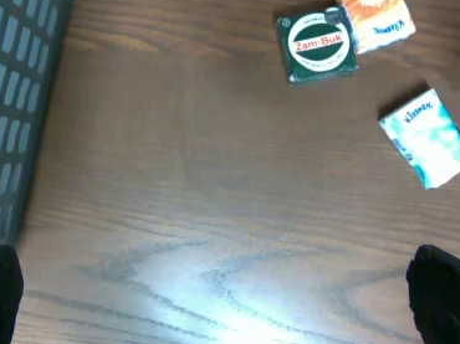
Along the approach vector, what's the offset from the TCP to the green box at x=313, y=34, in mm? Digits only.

302

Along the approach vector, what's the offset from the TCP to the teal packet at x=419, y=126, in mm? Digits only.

248

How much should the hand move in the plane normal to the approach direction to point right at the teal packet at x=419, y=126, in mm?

184 right; 84 down

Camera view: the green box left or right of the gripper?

right

